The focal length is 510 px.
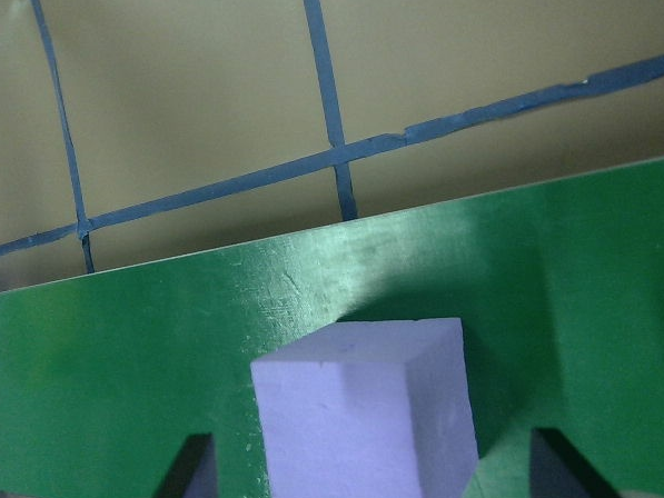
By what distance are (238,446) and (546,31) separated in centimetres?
25.5

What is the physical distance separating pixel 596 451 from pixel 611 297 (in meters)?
0.057

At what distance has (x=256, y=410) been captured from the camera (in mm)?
260

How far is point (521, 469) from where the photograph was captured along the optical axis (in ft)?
0.649

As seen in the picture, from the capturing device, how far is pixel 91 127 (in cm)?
40.5

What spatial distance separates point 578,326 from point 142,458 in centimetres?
25.6

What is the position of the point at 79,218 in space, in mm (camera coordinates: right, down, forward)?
(-208, -25, 425)

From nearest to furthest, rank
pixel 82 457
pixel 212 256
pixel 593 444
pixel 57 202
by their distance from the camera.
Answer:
pixel 593 444 < pixel 212 256 < pixel 82 457 < pixel 57 202

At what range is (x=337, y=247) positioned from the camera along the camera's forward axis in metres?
0.228

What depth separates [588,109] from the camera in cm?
23.5

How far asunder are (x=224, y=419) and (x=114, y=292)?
102 mm

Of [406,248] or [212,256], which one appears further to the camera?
[212,256]

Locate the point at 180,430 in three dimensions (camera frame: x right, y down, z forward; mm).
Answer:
(-85, 102, 288)

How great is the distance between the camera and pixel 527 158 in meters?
0.250

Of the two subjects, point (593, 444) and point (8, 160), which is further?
point (8, 160)

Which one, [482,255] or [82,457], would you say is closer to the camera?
[482,255]

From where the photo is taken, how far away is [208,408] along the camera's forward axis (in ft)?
0.907

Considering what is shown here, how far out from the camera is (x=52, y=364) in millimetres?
344

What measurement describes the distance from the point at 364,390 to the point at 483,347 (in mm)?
63

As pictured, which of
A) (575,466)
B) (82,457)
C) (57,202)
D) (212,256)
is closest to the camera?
(575,466)

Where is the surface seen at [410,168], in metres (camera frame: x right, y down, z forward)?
(0.043, -0.044, 0.280)

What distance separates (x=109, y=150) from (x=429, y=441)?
0.339 metres

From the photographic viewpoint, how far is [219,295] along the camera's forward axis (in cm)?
26.4
